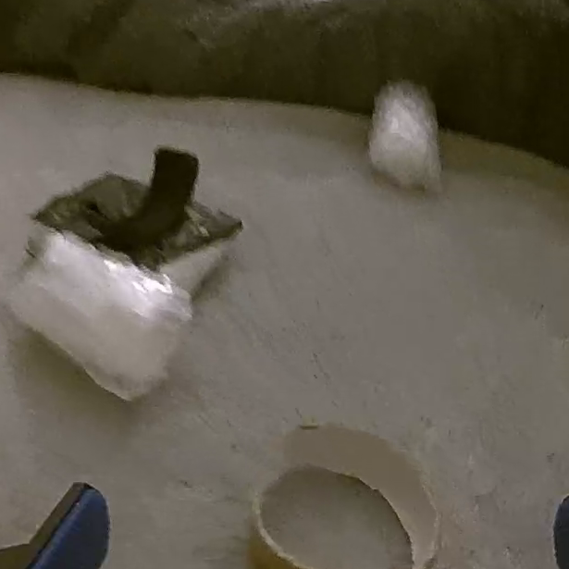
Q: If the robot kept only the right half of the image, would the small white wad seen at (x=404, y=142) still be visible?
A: yes
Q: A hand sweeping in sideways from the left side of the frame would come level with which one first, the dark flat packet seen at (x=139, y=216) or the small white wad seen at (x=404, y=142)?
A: the dark flat packet
